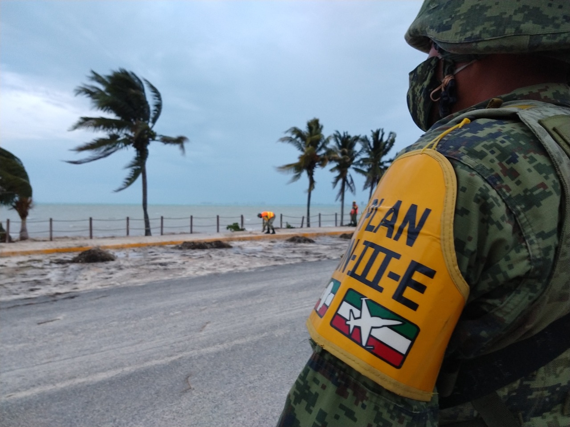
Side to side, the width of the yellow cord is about 0.4 cm.
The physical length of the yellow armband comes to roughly 26.0 cm.
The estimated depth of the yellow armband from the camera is 51.0 cm.
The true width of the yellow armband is 14.6 cm.
